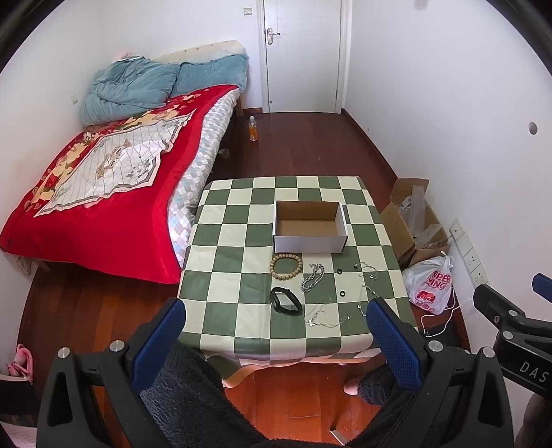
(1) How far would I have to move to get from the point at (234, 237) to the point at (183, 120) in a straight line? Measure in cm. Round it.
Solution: Looks like 93 cm.
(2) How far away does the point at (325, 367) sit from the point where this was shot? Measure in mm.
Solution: It's about 714 mm away.
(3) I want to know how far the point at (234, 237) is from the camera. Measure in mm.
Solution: I'd estimate 600 mm.
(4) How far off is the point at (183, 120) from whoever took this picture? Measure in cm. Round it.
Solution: Close to 111 cm.
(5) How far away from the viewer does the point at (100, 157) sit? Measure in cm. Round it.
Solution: The point at (100, 157) sits about 100 cm away.
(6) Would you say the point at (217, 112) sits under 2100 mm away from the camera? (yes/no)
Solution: Yes.
